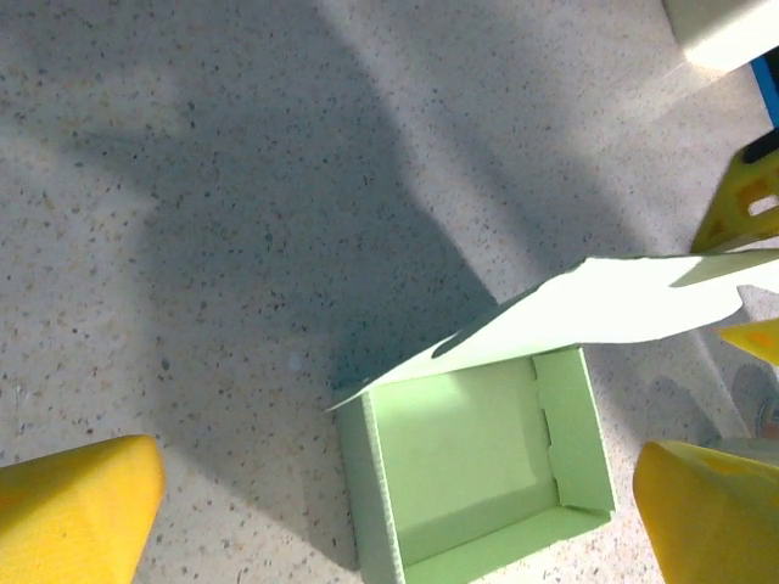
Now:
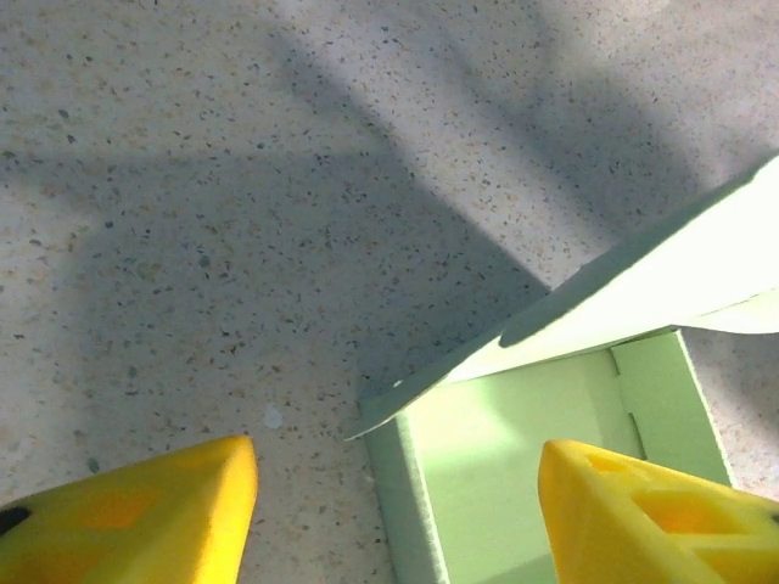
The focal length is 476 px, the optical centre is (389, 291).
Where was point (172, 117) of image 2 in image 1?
[266, 124]
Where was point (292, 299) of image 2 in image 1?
[325, 280]
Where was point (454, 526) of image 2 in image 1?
[407, 475]
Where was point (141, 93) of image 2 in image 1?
[247, 101]
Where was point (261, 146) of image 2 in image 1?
[325, 161]
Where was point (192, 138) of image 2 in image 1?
[278, 143]
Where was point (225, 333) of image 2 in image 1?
[273, 294]
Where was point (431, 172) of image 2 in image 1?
[446, 209]
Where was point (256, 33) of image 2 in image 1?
[338, 73]
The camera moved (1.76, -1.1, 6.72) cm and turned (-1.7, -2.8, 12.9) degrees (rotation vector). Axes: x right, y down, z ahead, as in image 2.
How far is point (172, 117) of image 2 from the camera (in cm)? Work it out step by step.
In image 1: (266, 124)
Lens distortion: small
Without the rotation = (266, 124) rotated by (1.7, 2.8, -12.9) degrees = (254, 140)
Shift in x = 254 - 172 = 82 px
Pixels from centre = 254 - 389 = -135 px
Depth = (focal length * move right - pixels from centre * move ahead) / shift = (476 * 1.76 - (-135) * 6.72) / 82 = (837.76 - (-907.2)) / 82 = 1744.96 / 82 = 21.3 cm
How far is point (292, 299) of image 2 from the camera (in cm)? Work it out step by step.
In image 1: (325, 280)
Lens distortion: small
Without the rotation = (325, 280) rotated by (1.7, 2.8, -12.9) degrees = (346, 278)
Shift in x = 346 - 292 = 54 px
Pixels from centre = 346 - 389 = -43 px
Depth = (focal length * move right - pixels from centre * move ahead) / shift = (476 * 1.76 - (-43) * 6.72) / 54 = (837.76 - (-288.96)) / 54 = 1126.72 / 54 = 20.9 cm
